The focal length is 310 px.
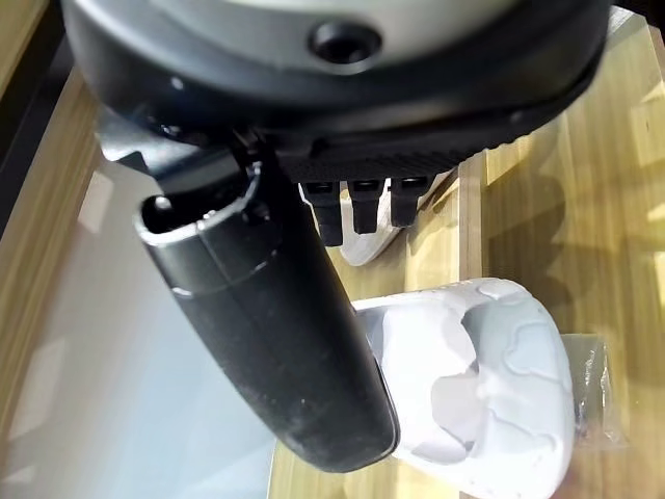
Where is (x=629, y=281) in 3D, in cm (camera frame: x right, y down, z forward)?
(25.4, 2.0, 26.8)

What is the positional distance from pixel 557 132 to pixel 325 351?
45.2 centimetres

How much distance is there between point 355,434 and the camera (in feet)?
0.247

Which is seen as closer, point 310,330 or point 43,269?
point 310,330

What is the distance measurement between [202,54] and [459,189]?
0.599ft

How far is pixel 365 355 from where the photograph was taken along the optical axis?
0.071 meters

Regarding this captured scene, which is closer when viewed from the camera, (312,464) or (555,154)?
(312,464)

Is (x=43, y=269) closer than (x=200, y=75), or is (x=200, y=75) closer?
(x=200, y=75)

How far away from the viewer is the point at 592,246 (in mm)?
306

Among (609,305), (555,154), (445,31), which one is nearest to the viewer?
(445,31)

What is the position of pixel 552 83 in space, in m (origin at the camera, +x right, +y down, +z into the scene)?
(0.034, -0.027, 0.049)

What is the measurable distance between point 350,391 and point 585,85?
7.2cm

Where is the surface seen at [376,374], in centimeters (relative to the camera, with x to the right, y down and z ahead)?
(1.1, 2.9, 7.7)

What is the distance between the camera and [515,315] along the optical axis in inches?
5.46

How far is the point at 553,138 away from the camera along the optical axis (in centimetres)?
38.6

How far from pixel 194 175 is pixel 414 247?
21.2cm

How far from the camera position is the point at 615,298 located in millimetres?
275

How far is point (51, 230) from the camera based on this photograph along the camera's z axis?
1.107 feet

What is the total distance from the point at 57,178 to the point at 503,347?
17.01 inches

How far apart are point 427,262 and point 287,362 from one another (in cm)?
18.0

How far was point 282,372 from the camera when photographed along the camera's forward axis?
0.063 metres

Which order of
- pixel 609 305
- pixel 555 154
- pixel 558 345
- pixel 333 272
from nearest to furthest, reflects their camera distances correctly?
1. pixel 333 272
2. pixel 558 345
3. pixel 609 305
4. pixel 555 154

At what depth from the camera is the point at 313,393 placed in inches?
2.62
